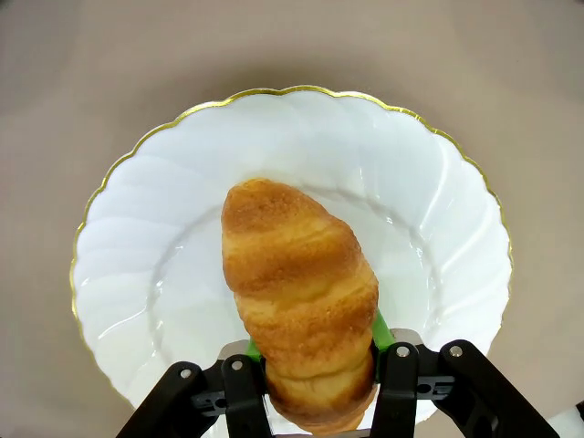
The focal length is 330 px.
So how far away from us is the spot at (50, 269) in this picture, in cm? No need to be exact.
It's about 14 centimetres away.

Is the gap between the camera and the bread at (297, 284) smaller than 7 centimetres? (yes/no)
no

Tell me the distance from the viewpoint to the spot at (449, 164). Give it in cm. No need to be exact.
It's about 12 centimetres away.

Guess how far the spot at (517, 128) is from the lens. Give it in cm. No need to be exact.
Maybe 13 centimetres.

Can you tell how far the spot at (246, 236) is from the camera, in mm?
About 107 millimetres from the camera.

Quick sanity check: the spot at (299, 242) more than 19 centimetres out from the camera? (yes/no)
no

